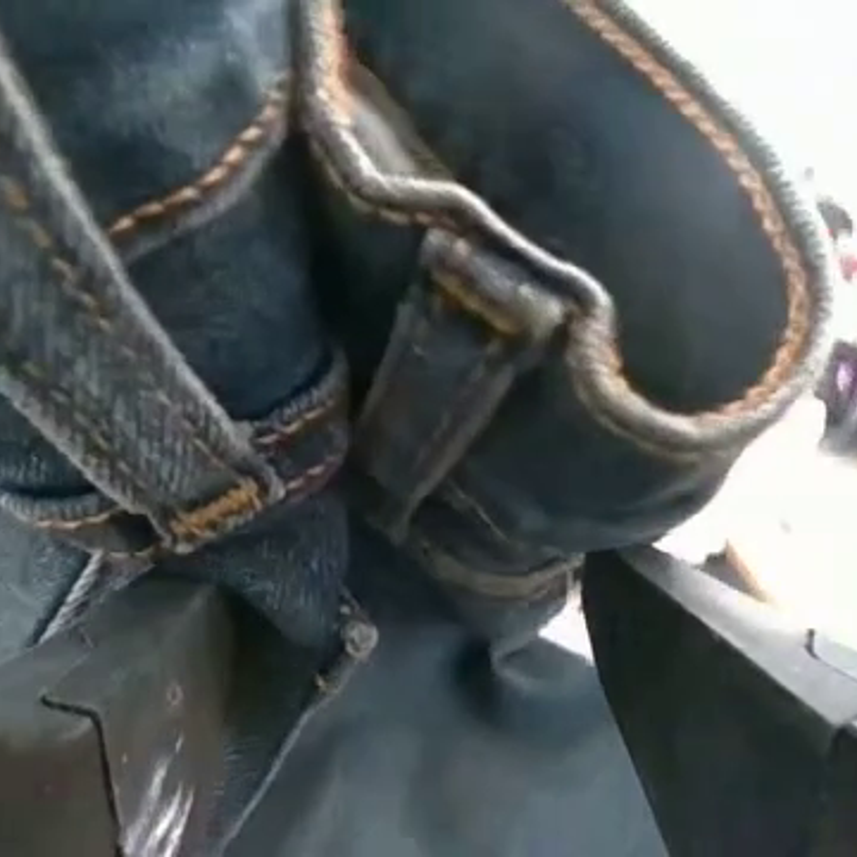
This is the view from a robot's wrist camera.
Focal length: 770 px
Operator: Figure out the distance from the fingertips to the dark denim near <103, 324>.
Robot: 5.9 cm
